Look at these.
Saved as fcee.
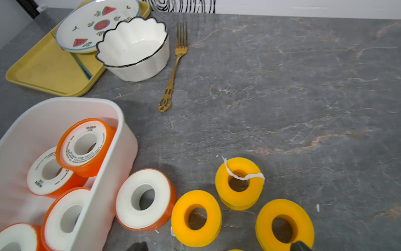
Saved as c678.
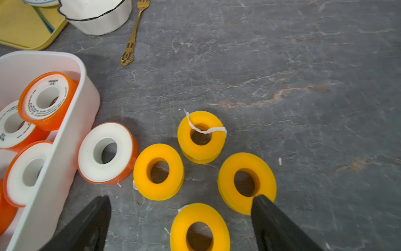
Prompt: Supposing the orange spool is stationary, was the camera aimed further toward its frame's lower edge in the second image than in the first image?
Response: yes

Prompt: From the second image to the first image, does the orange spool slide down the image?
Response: yes

